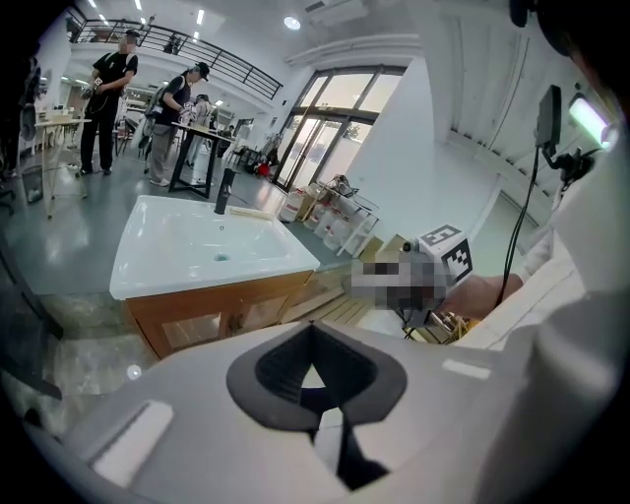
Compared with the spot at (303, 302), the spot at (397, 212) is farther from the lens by 3.2ft.
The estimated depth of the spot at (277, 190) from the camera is 12.3ft.
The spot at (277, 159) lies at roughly 14.3ft from the camera.
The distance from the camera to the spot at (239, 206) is 6.3ft.
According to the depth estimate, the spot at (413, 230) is 6.6ft from the camera.
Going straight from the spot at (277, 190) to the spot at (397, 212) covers 9.8ft.
